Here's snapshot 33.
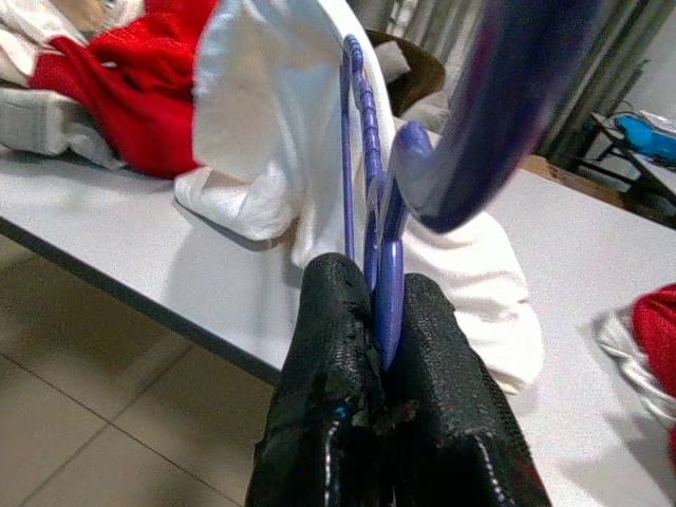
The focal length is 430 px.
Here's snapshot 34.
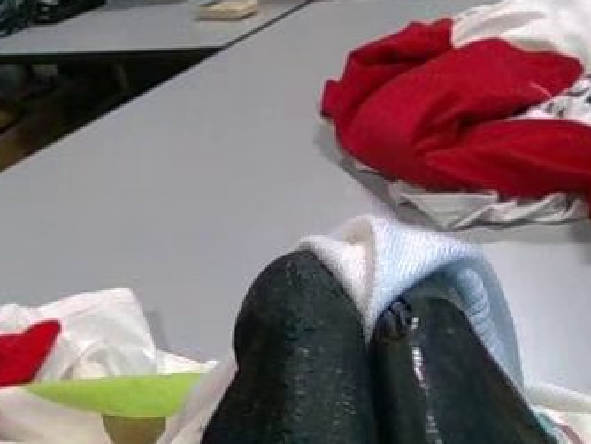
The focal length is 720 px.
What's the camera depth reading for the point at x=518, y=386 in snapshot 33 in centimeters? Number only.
29.2
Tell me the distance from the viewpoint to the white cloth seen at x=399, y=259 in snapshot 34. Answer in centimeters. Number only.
8.6
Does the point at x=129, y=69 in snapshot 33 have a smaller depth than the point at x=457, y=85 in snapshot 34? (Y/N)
Y.
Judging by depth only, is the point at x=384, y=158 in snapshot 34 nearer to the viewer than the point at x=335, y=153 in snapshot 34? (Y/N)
Y.
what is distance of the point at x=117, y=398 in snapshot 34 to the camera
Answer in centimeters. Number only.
32.8
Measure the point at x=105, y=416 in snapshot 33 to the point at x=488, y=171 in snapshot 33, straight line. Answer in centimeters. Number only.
104.7
